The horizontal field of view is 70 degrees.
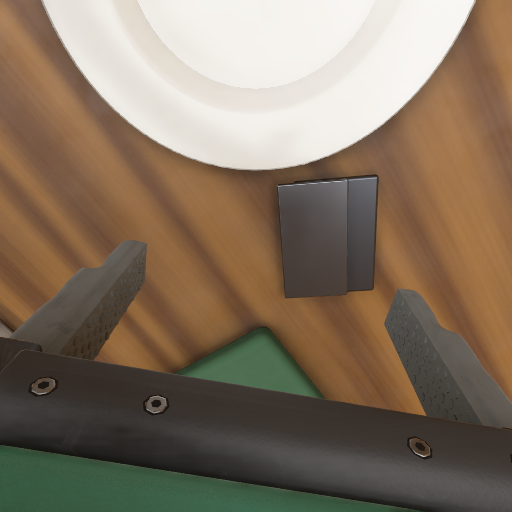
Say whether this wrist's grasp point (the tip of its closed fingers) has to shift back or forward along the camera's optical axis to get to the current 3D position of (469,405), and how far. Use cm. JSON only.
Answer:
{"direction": "back", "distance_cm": 6.1}

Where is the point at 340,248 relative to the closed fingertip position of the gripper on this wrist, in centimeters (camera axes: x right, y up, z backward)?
(5.5, 1.8, -10.0)

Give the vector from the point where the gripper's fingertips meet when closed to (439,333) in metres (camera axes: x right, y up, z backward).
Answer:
(0.060, -0.015, 0.033)

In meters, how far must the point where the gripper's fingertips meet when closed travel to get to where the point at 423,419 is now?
0.095

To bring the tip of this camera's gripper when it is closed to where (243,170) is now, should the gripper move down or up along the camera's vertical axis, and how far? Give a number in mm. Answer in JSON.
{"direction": "up", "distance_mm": 72}

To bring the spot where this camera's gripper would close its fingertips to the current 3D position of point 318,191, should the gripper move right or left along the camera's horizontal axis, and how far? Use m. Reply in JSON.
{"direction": "right", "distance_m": 0.036}

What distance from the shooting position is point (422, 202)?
256 mm

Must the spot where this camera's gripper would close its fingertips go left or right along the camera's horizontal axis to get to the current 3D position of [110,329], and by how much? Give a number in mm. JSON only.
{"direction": "left", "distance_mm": 58}

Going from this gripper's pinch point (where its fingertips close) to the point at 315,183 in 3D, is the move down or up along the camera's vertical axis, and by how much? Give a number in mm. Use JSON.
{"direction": "up", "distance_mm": 61}

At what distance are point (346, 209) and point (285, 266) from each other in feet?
0.197

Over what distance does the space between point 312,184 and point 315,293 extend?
0.085 m

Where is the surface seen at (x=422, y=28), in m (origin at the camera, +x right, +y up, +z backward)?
(0.091, 0.124, -0.199)

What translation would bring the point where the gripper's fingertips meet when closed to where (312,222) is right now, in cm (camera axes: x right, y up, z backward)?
(3.3, 3.6, -9.3)

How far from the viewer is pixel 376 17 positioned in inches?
8.05

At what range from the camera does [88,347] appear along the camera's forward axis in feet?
0.365

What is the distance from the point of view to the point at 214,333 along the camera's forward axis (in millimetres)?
312

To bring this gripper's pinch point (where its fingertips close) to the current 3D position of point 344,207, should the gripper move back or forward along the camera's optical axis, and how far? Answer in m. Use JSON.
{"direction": "forward", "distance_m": 0.087}

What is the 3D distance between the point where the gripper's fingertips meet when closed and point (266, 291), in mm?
129

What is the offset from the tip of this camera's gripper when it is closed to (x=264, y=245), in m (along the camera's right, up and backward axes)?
(0.000, 0.021, -0.111)

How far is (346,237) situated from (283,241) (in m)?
0.045
